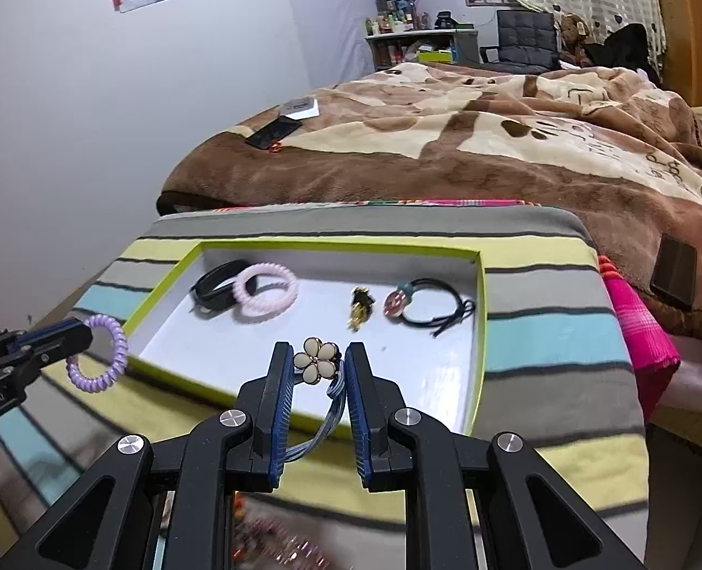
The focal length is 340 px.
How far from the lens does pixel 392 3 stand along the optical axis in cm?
197.2

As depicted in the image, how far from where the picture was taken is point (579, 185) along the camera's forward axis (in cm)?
46.0

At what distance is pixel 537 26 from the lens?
1.45 metres

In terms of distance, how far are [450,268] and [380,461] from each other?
0.693 feet

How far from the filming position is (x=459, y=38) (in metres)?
1.74

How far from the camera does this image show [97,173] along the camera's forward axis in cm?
108.7

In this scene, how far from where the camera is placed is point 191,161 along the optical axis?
30.57 inches

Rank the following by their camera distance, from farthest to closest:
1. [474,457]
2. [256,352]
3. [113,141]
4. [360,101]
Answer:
[113,141], [360,101], [256,352], [474,457]

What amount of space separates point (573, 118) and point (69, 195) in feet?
6.10

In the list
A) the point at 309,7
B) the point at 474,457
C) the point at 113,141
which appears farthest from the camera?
the point at 309,7

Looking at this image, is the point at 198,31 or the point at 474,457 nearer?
the point at 474,457

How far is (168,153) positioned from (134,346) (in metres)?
1.43

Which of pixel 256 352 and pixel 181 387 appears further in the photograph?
pixel 256 352

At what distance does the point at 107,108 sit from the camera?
1.00 m

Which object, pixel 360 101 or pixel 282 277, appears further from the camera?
pixel 360 101

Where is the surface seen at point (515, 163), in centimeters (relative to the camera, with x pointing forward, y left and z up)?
(54.1, -31.0, 21.8)

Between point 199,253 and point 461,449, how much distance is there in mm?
329

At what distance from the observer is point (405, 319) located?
24.5cm

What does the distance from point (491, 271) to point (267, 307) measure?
0.628 feet

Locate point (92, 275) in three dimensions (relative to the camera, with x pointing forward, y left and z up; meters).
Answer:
(1.220, 1.188, 0.032)

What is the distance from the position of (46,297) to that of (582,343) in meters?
1.75

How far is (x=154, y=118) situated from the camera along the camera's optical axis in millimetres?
1198

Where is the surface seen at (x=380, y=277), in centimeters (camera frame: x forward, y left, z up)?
(28.4, -2.5, 0.6)
